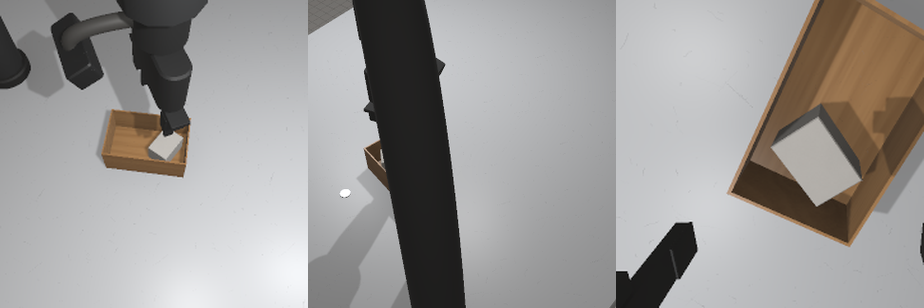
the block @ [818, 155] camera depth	8.7 inches
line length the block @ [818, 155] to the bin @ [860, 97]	2.0 inches
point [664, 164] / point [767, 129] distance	3.1 inches
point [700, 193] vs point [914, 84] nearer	point [914, 84]
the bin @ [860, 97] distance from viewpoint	9.3 inches
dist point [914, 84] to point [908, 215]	4.0 inches
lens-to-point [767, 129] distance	10.1 inches
